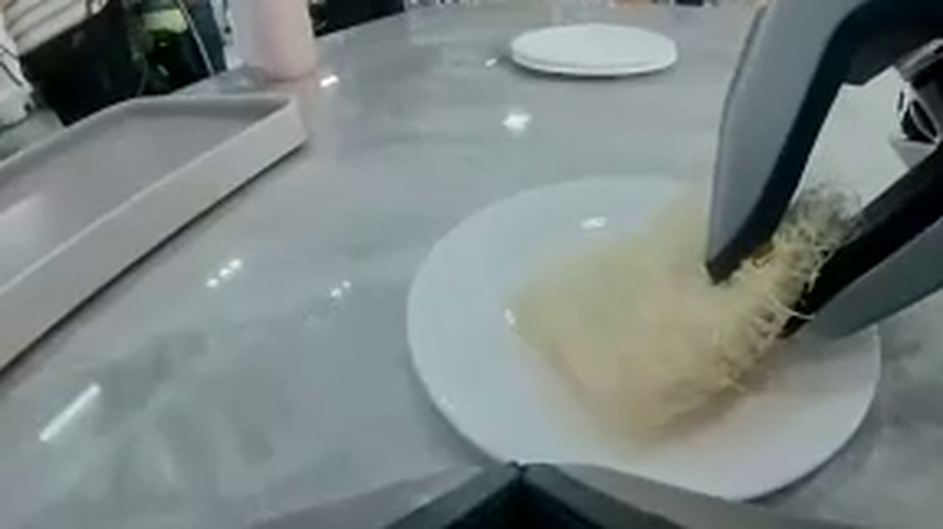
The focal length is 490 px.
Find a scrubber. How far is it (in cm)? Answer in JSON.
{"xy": [642, 340], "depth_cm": 12.4}
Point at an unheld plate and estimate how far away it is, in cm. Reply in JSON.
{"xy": [471, 353], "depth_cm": 15.2}
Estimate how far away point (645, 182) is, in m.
0.227
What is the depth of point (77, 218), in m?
0.231
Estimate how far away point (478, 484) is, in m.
0.096
